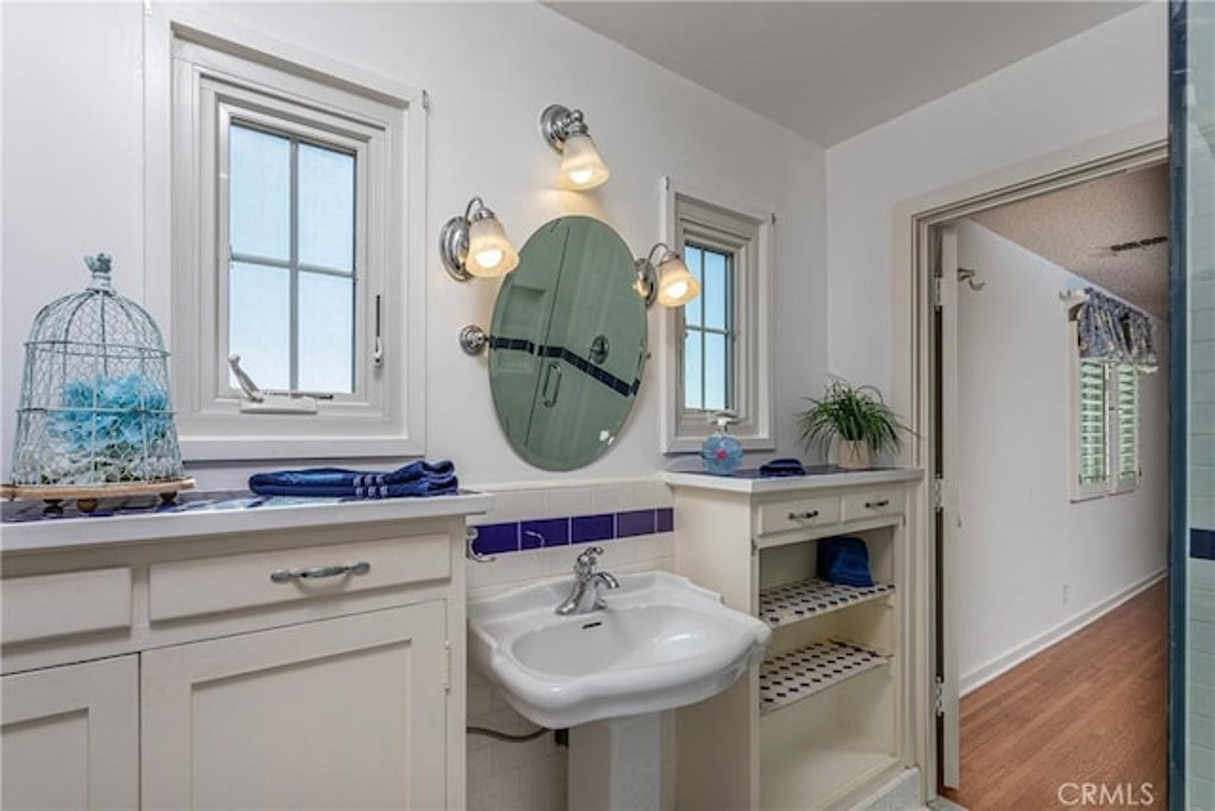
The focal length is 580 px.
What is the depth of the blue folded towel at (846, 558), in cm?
207.0
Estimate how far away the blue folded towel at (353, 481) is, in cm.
107.0
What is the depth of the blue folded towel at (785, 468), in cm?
175.4
